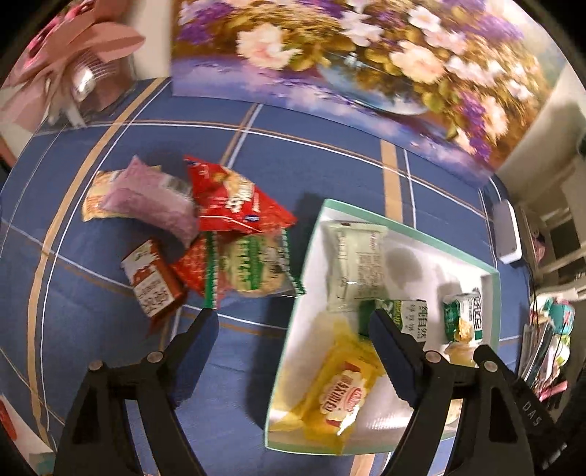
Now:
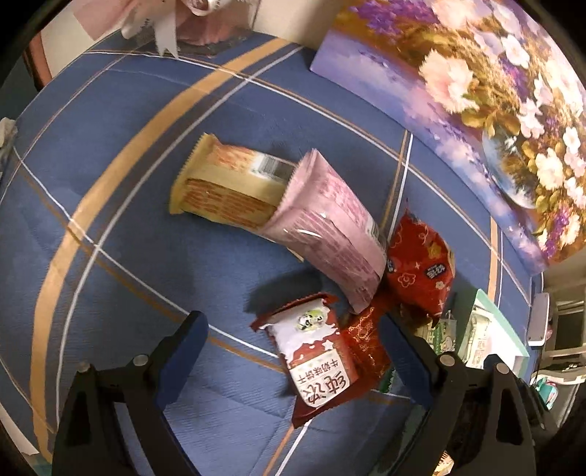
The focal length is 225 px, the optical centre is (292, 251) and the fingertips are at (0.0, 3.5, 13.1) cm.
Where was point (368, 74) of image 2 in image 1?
[208, 78]
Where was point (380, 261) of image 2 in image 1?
[179, 203]
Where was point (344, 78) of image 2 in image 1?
[196, 89]
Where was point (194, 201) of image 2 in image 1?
[92, 210]
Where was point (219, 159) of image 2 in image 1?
[96, 182]
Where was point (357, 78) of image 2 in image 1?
[203, 85]
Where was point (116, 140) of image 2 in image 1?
[60, 193]
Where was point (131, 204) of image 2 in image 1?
[70, 224]
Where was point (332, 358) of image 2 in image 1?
[156, 277]
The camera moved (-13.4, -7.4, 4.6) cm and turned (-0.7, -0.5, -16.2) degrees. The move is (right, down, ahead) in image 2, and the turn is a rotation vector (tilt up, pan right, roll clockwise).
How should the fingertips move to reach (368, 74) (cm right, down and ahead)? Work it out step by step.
In image 1: (208, 78)
Lens distortion: too large to triangulate
Depth by eye ≈ 19.3 cm
Right of the camera ≈ 9.1 cm
Down from the camera ≈ -21.1 cm
Offset = (right, down, depth) − fingertips = (9.1, -21.1, 19.3) − (0.0, 3.5, 13.1) = (9.1, -24.6, 6.2) cm
Would closing now pinch that exact spot? no
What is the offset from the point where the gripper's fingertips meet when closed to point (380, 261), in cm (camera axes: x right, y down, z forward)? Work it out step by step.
In image 1: (179, 203)
Lens distortion: too large to triangulate
Depth by eye ≈ 13.8 cm
Right of the camera ≈ 5.7 cm
Down from the camera ≈ 0.7 cm
Offset = (right, down, depth) − fingertips = (5.7, 0.7, 13.8) − (0.0, 3.5, 13.1) = (5.7, -2.8, 0.7) cm
Would closing now pinch that exact spot? no
